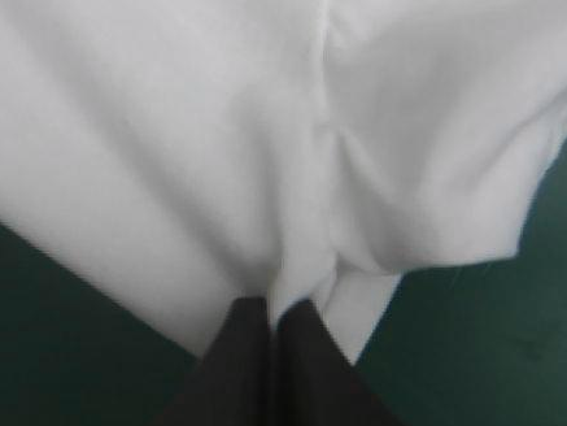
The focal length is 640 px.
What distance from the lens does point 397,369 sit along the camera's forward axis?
0.16 m

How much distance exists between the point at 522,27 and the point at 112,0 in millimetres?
81

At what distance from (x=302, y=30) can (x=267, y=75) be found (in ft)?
0.04

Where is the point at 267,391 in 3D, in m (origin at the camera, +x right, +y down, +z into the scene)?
(-0.003, 0.029, 0.108)

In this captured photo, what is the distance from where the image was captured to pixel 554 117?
5.19 inches

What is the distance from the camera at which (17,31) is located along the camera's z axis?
0.13 m

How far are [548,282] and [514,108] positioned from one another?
0.05 metres

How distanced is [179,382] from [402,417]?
0.06m

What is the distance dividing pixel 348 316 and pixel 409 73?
0.05m

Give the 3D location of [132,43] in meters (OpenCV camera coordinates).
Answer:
(-0.031, -0.035, 0.130)

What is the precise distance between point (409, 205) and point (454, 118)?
0.02 m

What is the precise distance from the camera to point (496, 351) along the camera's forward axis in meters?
0.15

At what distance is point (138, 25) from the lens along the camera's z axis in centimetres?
13.0

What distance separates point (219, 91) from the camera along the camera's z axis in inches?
5.22

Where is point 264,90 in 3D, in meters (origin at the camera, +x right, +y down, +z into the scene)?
(-0.004, -0.026, 0.133)

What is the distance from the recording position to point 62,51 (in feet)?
0.43

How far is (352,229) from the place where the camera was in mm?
136

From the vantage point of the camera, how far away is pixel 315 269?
133 mm
